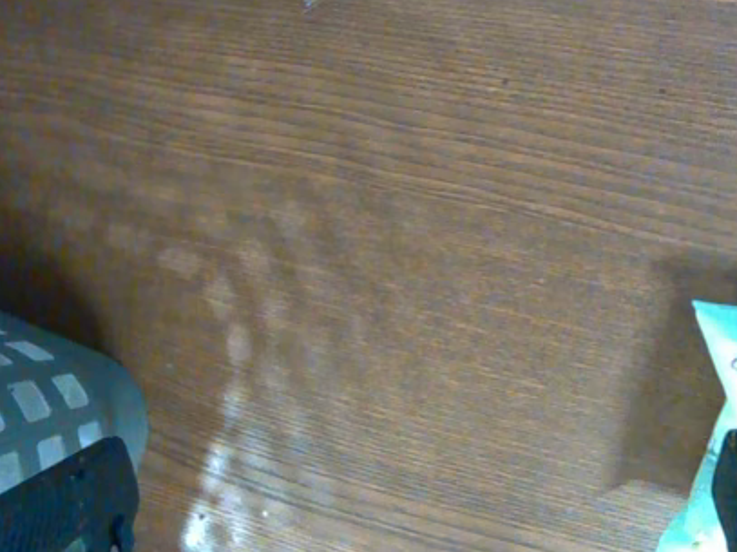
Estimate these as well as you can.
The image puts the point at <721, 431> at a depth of 224 mm.
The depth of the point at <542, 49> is 254 mm.
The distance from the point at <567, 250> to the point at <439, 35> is 116 mm.
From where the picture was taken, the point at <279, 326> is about 301 mm away.
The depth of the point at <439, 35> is 269 mm.
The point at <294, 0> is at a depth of 291 mm.
